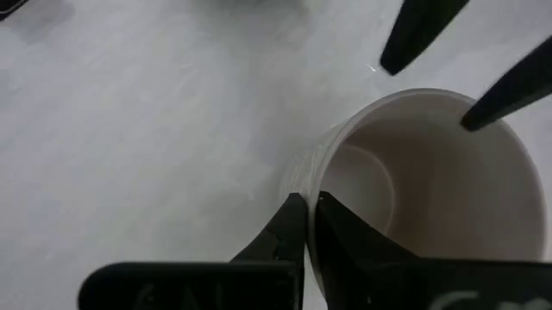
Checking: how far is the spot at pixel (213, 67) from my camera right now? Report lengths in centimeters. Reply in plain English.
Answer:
From where the picture was taken, the spot at pixel (213, 67) is about 21.3 centimeters away.
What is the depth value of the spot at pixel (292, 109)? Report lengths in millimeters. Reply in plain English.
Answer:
Looking through the camera, the spot at pixel (292, 109) is about 217 millimeters away.
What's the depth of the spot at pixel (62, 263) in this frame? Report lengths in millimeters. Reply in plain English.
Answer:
The spot at pixel (62, 263) has a depth from the camera of 169 millimeters.
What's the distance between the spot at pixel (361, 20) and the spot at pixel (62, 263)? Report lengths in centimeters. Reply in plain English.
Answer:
Measured point to point, the spot at pixel (361, 20) and the spot at pixel (62, 263) are 28.8 centimeters apart.
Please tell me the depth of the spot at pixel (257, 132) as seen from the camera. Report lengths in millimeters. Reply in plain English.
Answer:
The range from the camera to the spot at pixel (257, 132) is 208 millimeters.
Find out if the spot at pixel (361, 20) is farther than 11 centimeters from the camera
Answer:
Yes.
